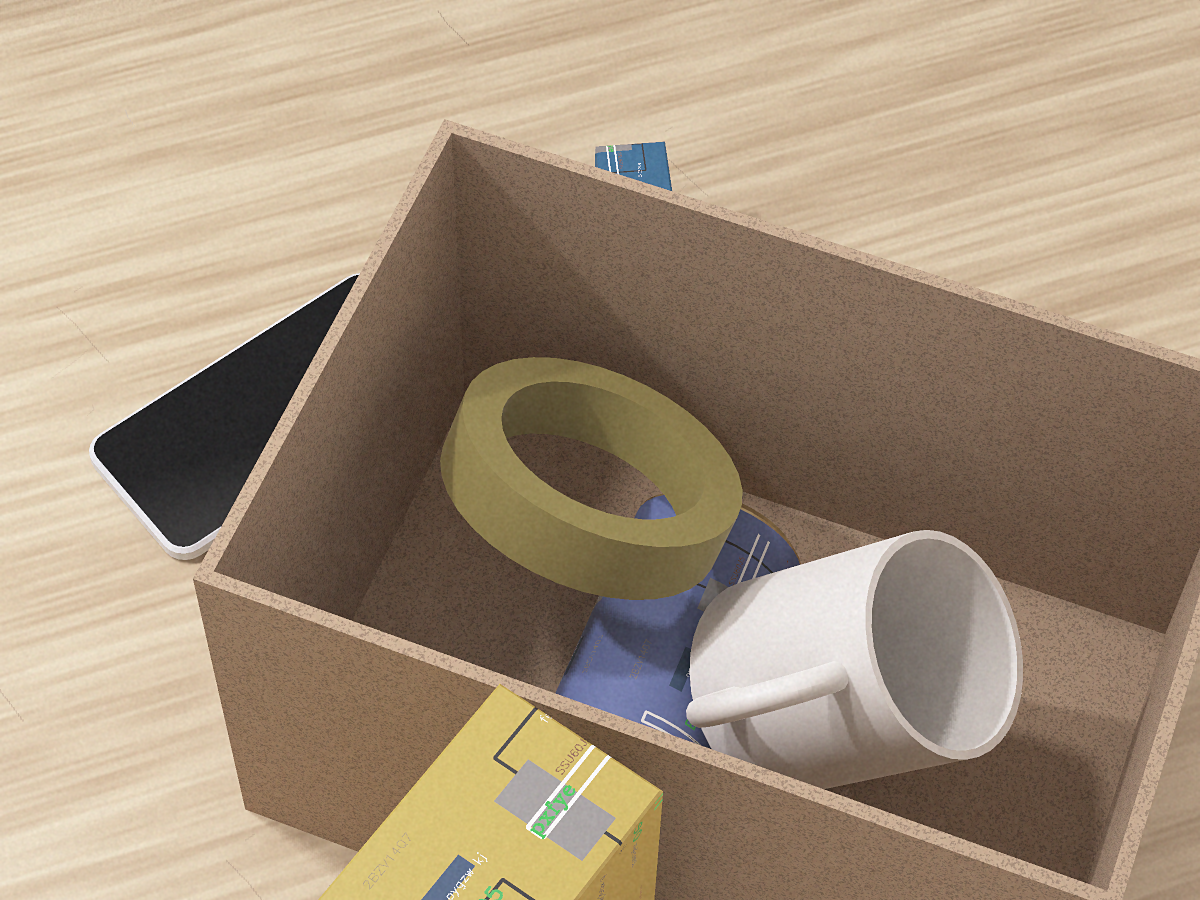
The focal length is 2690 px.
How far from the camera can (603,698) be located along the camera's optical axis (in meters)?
0.936

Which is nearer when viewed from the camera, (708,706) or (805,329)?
(708,706)

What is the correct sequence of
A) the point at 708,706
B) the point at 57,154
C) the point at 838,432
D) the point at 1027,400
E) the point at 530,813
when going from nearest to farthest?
the point at 530,813 → the point at 708,706 → the point at 1027,400 → the point at 838,432 → the point at 57,154

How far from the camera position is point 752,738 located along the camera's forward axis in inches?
36.18

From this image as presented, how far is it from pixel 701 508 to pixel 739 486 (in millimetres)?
26

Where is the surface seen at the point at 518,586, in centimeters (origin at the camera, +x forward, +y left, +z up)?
(103.3, 3.1, -5.3)

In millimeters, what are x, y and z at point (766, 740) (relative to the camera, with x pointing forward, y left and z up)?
(916, -57, -99)

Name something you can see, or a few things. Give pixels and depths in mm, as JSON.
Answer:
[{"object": "mug", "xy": [835, 672], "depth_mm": 875}]

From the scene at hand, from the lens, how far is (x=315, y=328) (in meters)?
1.090

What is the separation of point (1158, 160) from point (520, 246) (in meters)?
0.325

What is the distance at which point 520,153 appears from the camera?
3.065 feet

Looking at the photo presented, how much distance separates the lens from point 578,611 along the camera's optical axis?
40.45 inches

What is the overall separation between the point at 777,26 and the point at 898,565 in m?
0.344

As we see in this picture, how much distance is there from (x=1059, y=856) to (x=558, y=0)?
0.453 metres

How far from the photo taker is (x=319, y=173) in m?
1.143

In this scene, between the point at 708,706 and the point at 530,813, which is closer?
the point at 530,813

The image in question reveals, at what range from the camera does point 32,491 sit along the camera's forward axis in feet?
3.465

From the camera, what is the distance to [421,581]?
40.69 inches
